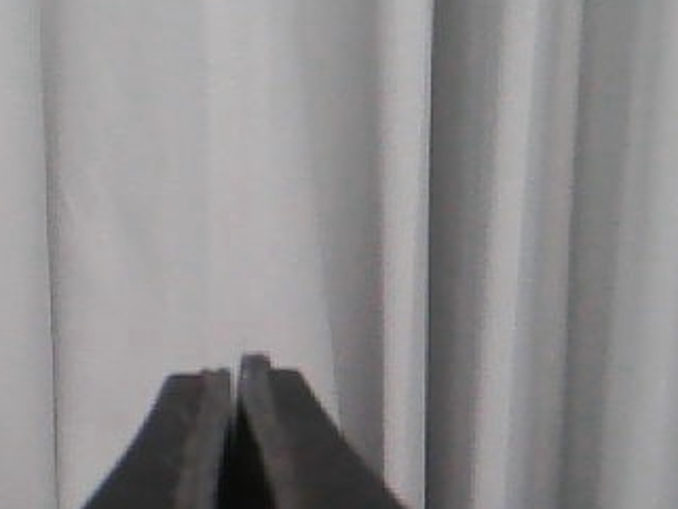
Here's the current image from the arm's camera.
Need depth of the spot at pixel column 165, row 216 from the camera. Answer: 65.5 centimetres
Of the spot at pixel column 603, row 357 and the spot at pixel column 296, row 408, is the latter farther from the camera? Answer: no
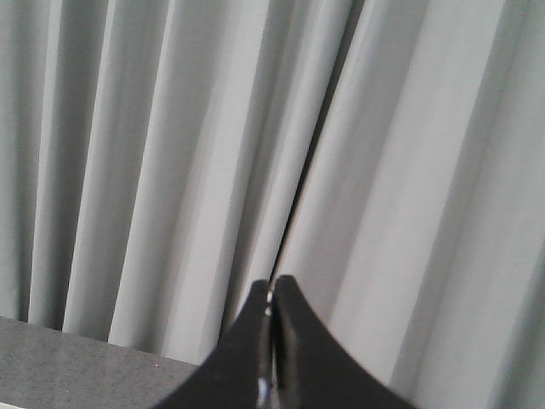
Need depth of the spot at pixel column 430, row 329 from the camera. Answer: 71.3 centimetres
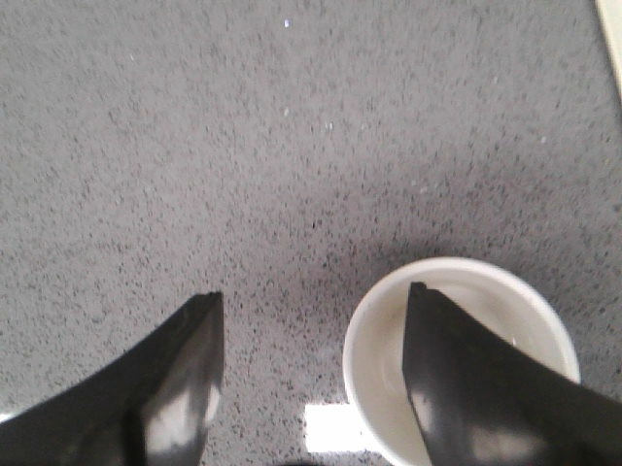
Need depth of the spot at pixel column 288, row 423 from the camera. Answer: 29.9 centimetres
